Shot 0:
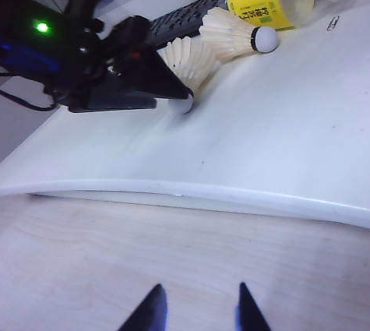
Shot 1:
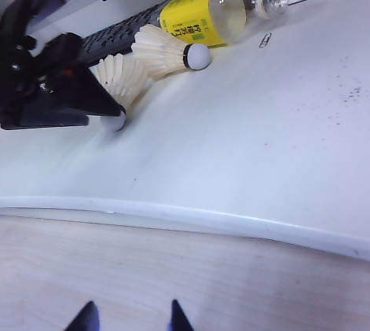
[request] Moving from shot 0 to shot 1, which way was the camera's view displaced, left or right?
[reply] right
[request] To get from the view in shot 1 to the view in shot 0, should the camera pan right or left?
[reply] left
